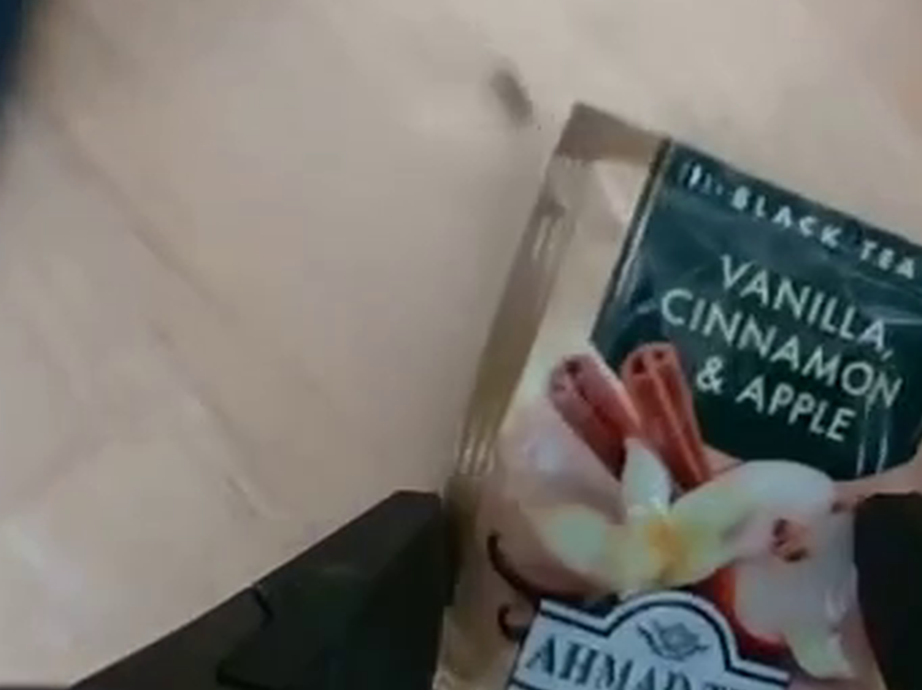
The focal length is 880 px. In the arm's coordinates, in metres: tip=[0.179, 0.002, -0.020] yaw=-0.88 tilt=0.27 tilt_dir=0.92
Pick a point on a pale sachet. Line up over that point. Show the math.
Pale sachet: at (739, 480)
Going straight down, the gripper lands at: (655, 512)
Error right in the image ~ 0.009 m
Error up in the image ~ 0.007 m
Image right, in the arm's axes = (cos(yaw), sin(yaw)) = (cos(-0.88), sin(-0.88)) = (0.637, -0.771)
Image up, in the arm's axes = (-sin(yaw), cos(yaw)) = (0.771, 0.637)
Move = error right * image right + error up * image up = 0.009 * (0.637, -0.771) + 0.007 * (0.771, 0.637) = (0.011, -0.002) m
Goal = tip + move = (0.179, 0.002) + (0.011, -0.002) = (0.190, 0.000) m
Length of the move = sqrt(0.011**2 + (-0.002)**2) = 0.011 m
Already lined up (within 0.02 m)? 0.011 < 0.02, so yes
